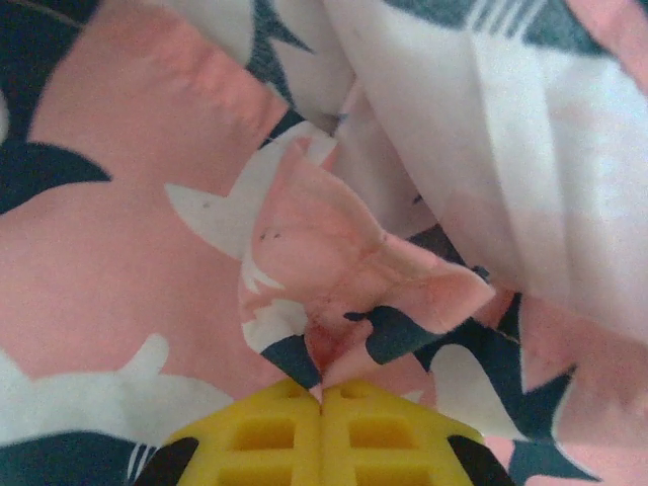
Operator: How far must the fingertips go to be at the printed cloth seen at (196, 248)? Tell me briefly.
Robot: Estimated at 51 mm.
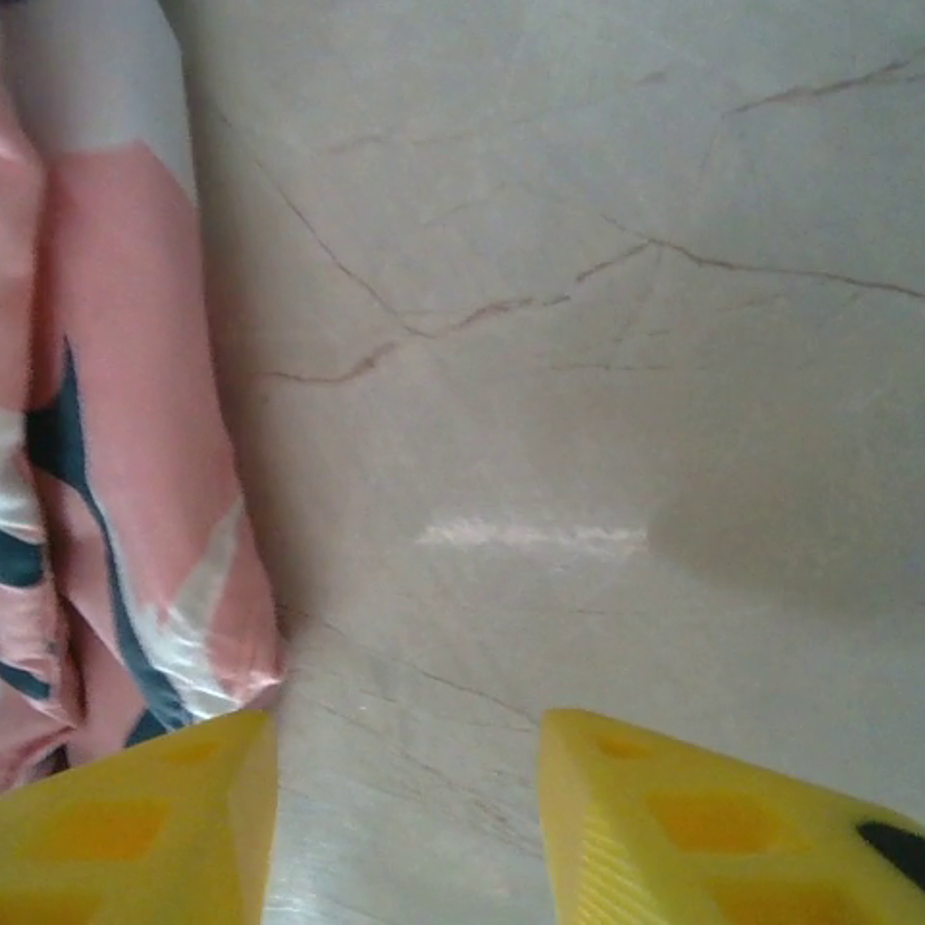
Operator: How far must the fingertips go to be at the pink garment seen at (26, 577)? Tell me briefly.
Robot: Estimated at 91 mm.
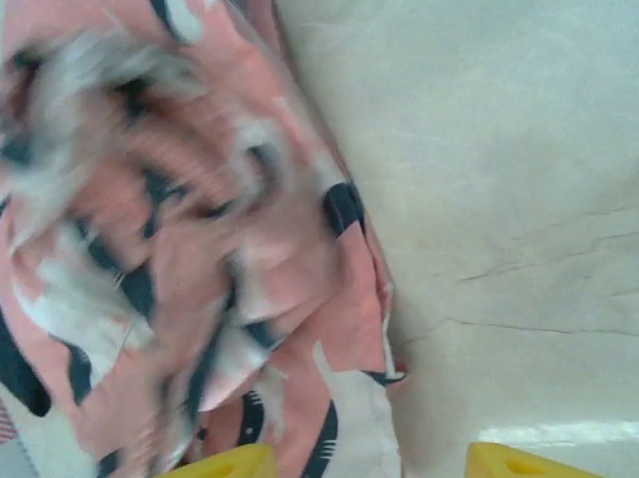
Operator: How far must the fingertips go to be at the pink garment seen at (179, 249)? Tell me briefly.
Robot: Estimated at 158 mm.
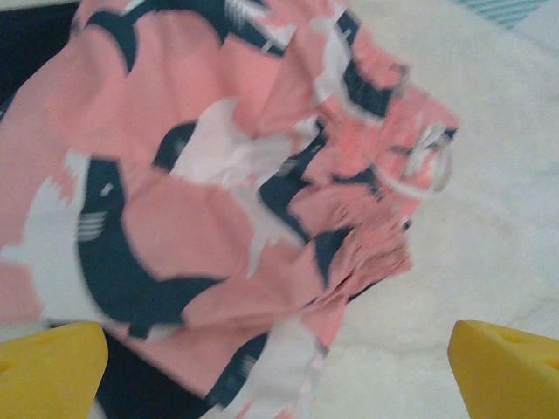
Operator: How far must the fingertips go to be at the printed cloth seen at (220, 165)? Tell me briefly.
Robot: Estimated at 146 mm.
